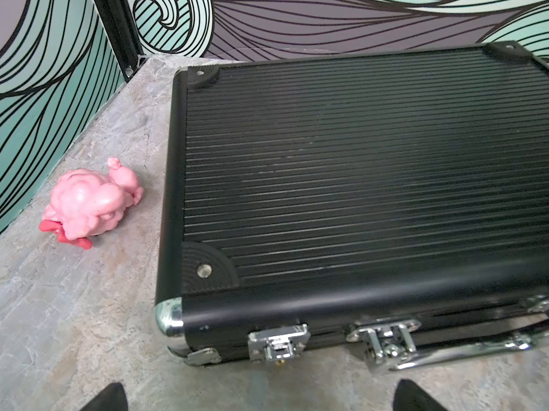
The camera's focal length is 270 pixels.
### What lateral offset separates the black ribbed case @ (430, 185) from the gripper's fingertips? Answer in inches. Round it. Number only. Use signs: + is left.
-4

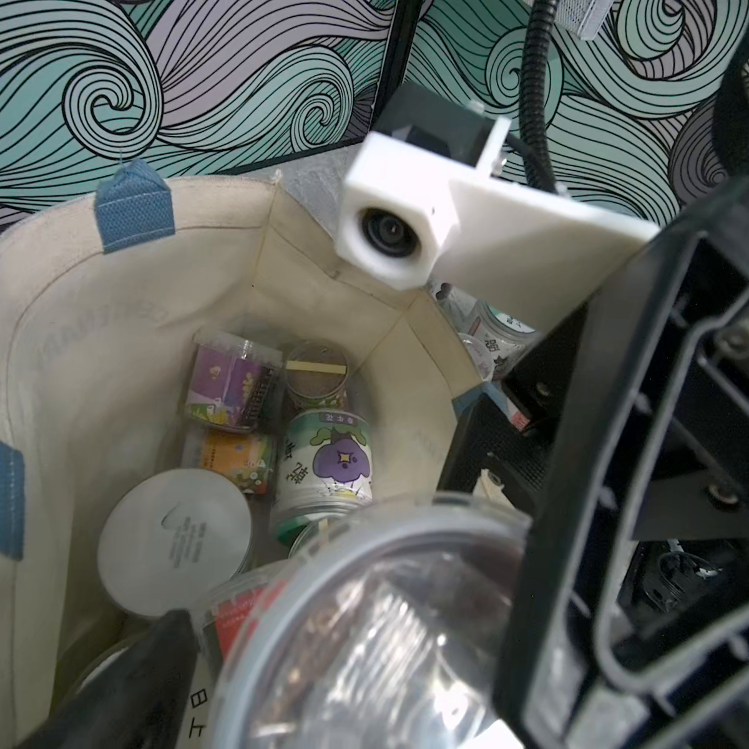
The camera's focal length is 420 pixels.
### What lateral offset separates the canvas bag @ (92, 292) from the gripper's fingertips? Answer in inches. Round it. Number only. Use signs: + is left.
7

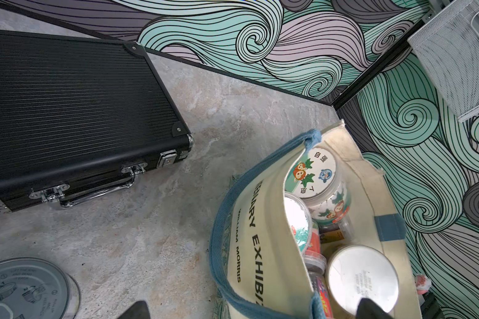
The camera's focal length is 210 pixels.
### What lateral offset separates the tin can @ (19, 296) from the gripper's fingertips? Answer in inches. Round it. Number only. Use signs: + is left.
8

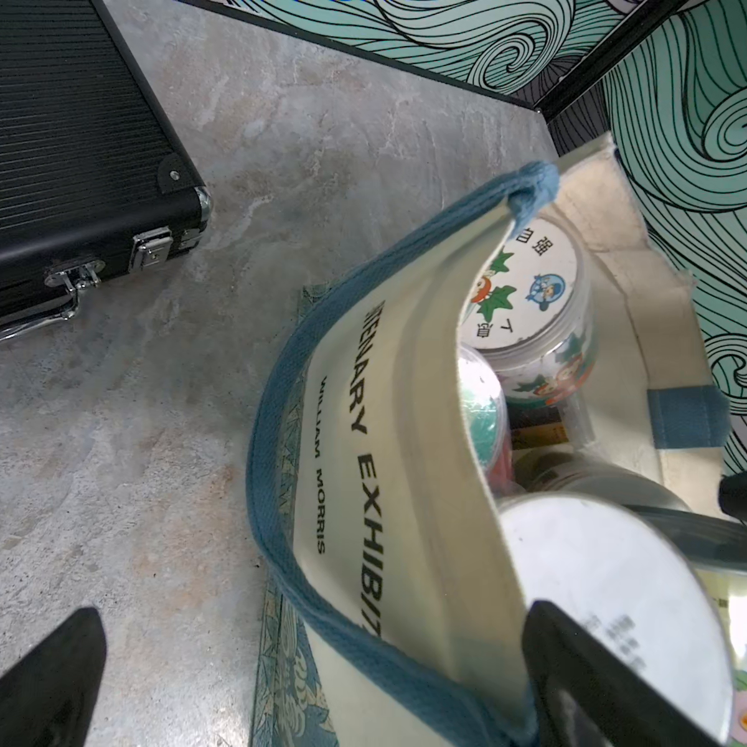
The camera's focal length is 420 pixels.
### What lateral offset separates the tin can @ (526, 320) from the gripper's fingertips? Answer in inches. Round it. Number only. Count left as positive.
-4

